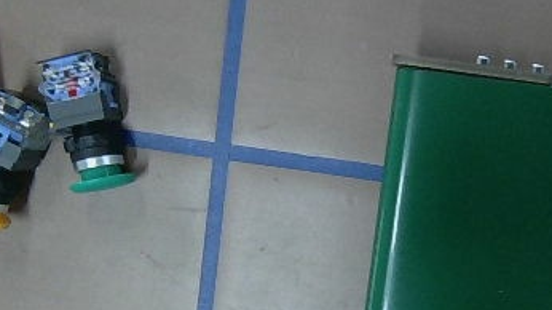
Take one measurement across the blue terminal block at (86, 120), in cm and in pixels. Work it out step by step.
Actual size ≈ 8.0 cm
Edges: (70, 53), (104, 189)
Size in the image = sqrt((104 - 70)^2 + (189 - 53)^2) = 140 px
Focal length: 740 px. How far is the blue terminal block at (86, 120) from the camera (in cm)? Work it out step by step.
Depth = focal length * actual size / size in the image = 740 * 8.0 / 140 = 42.3 cm
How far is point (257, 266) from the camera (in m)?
0.470
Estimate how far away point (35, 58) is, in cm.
45.0
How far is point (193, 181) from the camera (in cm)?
46.1
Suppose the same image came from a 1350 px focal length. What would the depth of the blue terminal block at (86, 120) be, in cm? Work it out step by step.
Depth = focal length * actual size / size in the image = 1350 * 8.0 / 140 = 77.1 cm
